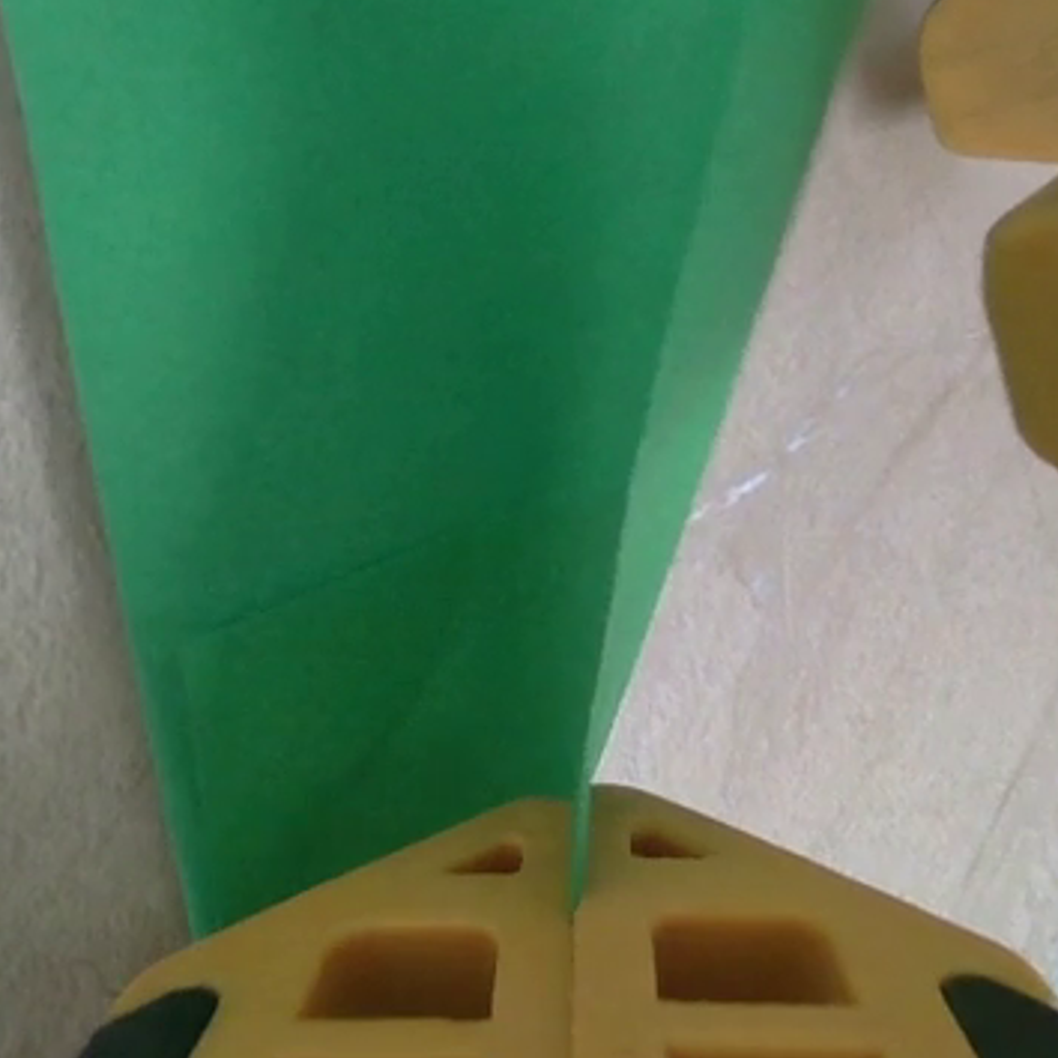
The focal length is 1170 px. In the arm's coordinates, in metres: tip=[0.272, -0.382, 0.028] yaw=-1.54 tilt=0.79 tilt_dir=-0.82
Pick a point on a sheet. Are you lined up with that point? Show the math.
Sheet: at (425, 216)
Spot straight below the gripper: (492, 808)
Error right in the picture ≈ -0.009 m
Error up in the picture ≈ 0.050 m
Picture right, in the arm's axes = (cos(yaw), sin(yaw)) = (cos(-1.54), sin(-1.54)) = (0.031, -1.000)
Picture up, in the arm's axes = (-sin(yaw), cos(yaw)) = (1.000, 0.031)
Move = error right × picture right + error up × picture up = -0.009 × (0.031, -1.000) + 0.050 × (1.000, 0.031) = (0.050, 0.011) m
New position = tip + move = (0.272, -0.382) + (0.050, 0.011) = (0.322, -0.371) m
Distance to move = √(0.050² + 0.011²) = 0.051 m
Lined up (within 0.02 m)? 0.051 ≥ 0.02, so no
